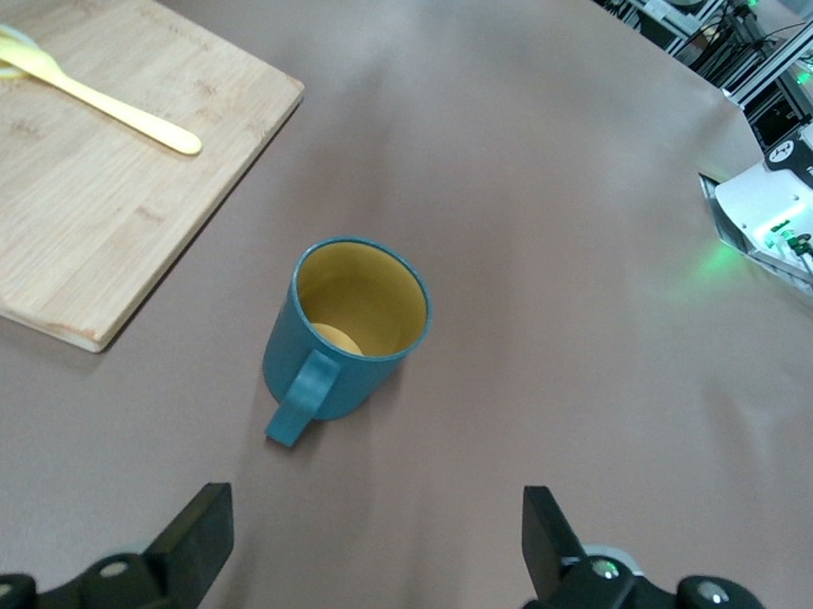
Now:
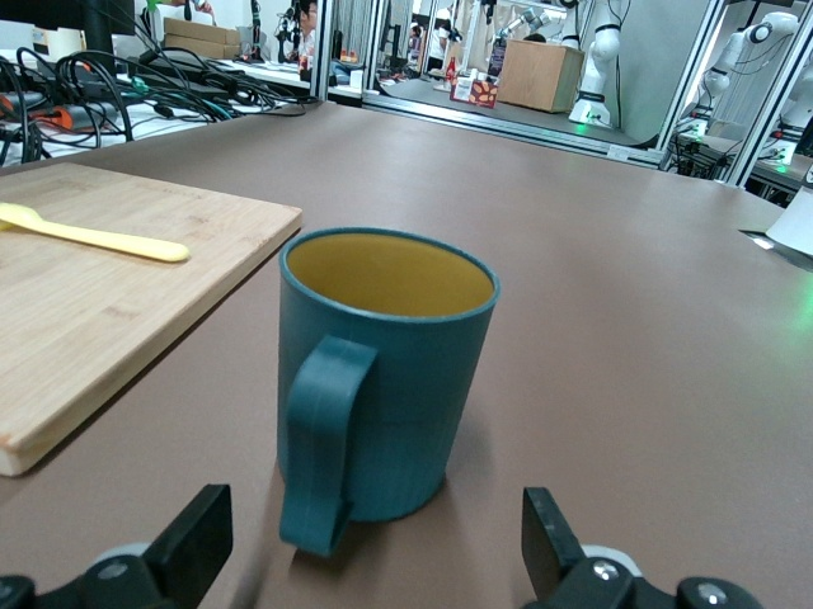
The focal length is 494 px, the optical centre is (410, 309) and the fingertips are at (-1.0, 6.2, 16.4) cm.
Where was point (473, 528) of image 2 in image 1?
[376, 431]
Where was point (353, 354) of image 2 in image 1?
[328, 368]
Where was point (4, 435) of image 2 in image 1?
[90, 331]
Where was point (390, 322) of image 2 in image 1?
[353, 357]
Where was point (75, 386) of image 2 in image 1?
[128, 292]
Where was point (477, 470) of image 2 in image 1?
[388, 390]
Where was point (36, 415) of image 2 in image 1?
[106, 316]
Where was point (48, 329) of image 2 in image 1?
[97, 227]
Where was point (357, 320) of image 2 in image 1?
[333, 351]
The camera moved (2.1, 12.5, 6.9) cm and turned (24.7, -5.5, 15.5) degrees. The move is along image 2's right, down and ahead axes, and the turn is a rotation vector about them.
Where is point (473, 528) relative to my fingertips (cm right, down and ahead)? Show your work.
Same point in image 1: (376, 431)
Lens distortion: small
Without the rotation = (376, 431) rotated by (-24.7, 5.5, -15.5) degrees = (497, 700)
Disparity in y = 700 - 528 = 172 px
Pixels from centre = 700 - 309 = 391 px
Depth = (focal length * move down - pixels from centre * move ahead) / disparity = (494 * 12.5 - 391 * 6.9) / 172 = (6175 - 2697.9) / 172 = 3477.1 / 172 = 20.2 cm
Right of the camera = (x - centre x) * depth / focal length = (473 - 410) * 20.2 / 494 = 2.6 cm
Down from the camera = (y - centre y) * depth / focal length = (528 - 309) * 20.2 / 494 = 9.0 cm
From the fingertips = (right, down, depth) - fingertips = (2.6, 9.0, 20.2) - (-1.0, 6.2, 16.4) = (3.6, 2.8, 3.8) cm
Between the fingers? no
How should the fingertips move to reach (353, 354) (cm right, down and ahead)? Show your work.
Same point in image 1: (328, 368)
Lens distortion: small
Without the rotation = (328, 368) rotated by (-24.7, 5.5, -15.5) degrees = (420, 625)
Disparity in y = 625 - 354 = 271 px
Pixels from centre = 625 - 309 = 316 px
Depth = (focal length * move down - pixels from centre * move ahead) / disparity = (494 * 12.5 - 316 * 6.9) / 271 = (6175 - 2180.4) / 271 = 3994.6 / 271 = 14.7 cm
Right of the camera = (x - centre x) * depth / focal length = (353 - 410) * 14.7 / 494 = -1.7 cm
Down from the camera = (y - centre y) * depth / focal length = (354 - 309) * 14.7 / 494 = 1.3 cm
From the fingertips = (right, down, depth) - fingertips = (-1.7, 1.3, 14.7) - (-1.0, 6.2, 16.4) = (-0.7, -4.9, -1.7) cm
Between the fingers? no
